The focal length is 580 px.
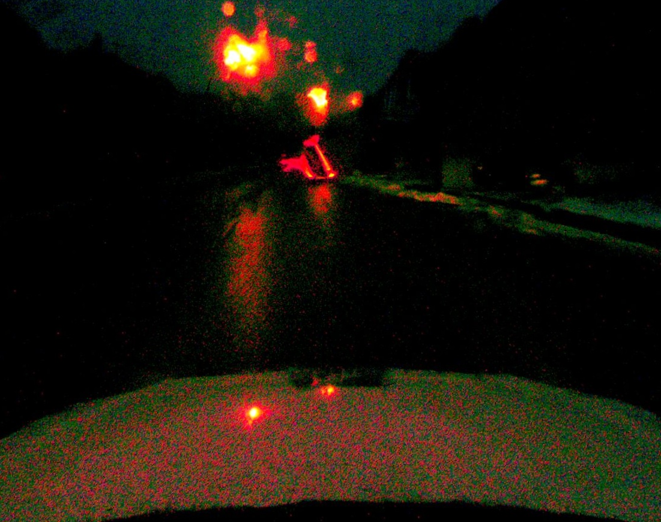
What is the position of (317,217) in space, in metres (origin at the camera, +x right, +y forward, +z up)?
(-0.28, 13.81, 1.02)

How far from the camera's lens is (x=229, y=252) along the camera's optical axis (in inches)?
359

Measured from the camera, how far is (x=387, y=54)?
1356 inches

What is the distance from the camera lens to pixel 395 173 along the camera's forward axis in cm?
3020

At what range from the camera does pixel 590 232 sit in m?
10.5

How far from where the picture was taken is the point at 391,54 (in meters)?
34.4

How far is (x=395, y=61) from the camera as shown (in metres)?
33.9

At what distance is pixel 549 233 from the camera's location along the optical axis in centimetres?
1078

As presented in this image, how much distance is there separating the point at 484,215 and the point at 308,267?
7504mm

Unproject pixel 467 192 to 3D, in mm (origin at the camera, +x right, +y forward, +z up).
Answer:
(4798, 20226, 2364)

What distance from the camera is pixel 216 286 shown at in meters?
6.97

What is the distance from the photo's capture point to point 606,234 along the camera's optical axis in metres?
10.00

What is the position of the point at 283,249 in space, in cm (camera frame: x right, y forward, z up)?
(-74, 942, 19)
